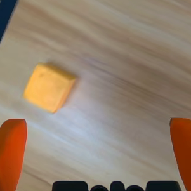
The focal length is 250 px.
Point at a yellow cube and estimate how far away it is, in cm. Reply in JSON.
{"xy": [49, 87], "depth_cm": 26.5}
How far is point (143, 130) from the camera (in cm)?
29.3
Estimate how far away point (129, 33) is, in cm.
27.5
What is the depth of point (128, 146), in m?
0.298
